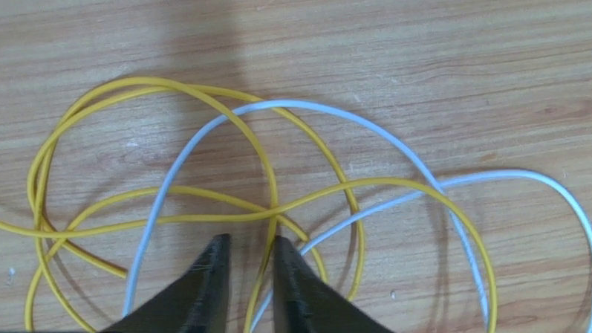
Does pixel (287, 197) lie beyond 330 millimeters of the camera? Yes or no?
no
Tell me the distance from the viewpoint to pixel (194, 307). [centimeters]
I'd say 8.7 centimeters.
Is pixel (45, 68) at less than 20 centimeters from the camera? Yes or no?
yes
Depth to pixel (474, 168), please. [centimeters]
Its depth is about 15.2 centimeters.
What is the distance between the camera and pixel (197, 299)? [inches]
Maybe 3.6 inches.
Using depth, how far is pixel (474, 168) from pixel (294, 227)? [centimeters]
Approximately 5.8 centimeters.
